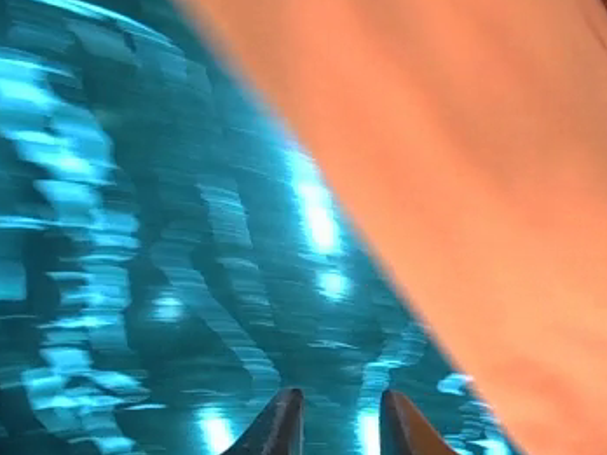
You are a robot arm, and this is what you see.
* **L/R offset from the fingertips to the orange cloth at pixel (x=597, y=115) (millimetres):** 66 to the right
* **TCP to the orange cloth along tool axis (millimetres):** 70
